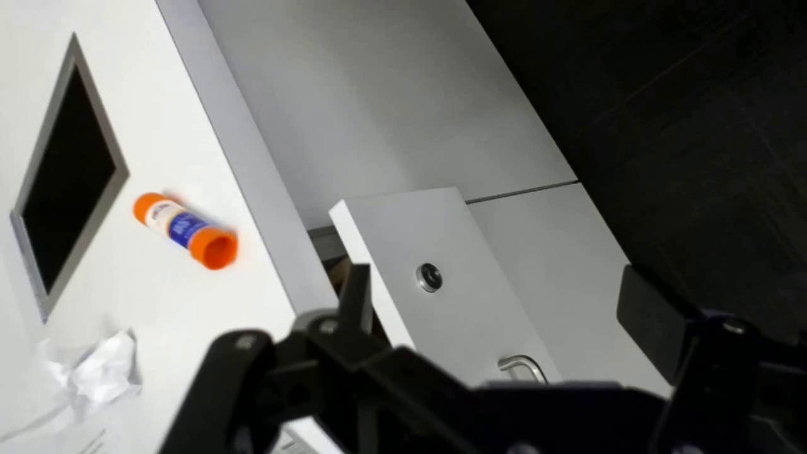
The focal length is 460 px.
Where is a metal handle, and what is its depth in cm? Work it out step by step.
Position in the image: (519, 360)
Edge pixels: (502, 359), (542, 372)
Apparent span = √((542 - 502)² + (372 - 359)²) = 42 px
Actual span ≈ 3.1 cm
Depth = focal length · actual span / apparent span = 460 · 3.1 / 42 = 34.0 cm
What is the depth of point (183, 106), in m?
0.356
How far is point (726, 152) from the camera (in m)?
0.800
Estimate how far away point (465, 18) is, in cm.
94.7
